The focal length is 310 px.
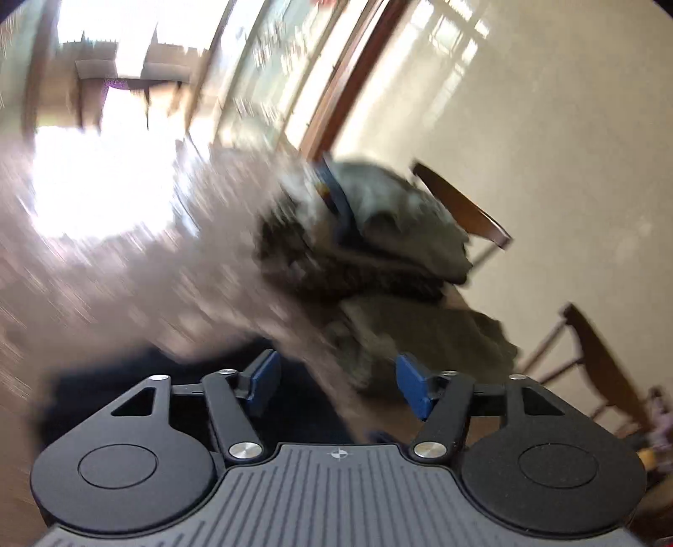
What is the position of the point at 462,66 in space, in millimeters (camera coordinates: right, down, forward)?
(788, -1348, 1534)

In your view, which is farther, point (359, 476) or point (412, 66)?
point (412, 66)

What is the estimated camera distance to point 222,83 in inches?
75.27

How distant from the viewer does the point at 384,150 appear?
215.3 centimetres

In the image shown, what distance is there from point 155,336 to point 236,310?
96 mm

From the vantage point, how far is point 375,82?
217.1 cm

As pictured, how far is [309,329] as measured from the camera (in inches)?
13.93

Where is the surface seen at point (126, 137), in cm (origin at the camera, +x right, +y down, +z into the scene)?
(-46.6, -31.9, 53.2)

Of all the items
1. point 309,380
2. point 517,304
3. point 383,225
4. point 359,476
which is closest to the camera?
point 359,476

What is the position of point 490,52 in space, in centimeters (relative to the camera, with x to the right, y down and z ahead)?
(91.5, -136.5, 135.3)

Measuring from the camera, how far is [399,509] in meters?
0.04

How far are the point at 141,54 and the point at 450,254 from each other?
2573 millimetres

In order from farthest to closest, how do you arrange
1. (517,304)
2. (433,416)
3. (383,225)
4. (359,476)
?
(517,304) → (383,225) → (433,416) → (359,476)

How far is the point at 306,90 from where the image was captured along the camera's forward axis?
2259mm

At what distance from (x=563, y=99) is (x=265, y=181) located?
5.004ft

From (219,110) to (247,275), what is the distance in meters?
2.26

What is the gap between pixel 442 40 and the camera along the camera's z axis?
161.4cm

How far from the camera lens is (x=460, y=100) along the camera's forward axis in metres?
1.59

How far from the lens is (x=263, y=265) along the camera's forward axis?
0.41 meters

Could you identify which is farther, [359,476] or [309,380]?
[309,380]

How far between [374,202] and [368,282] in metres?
0.10

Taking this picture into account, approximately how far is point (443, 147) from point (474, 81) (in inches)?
19.04

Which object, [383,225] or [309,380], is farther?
[383,225]
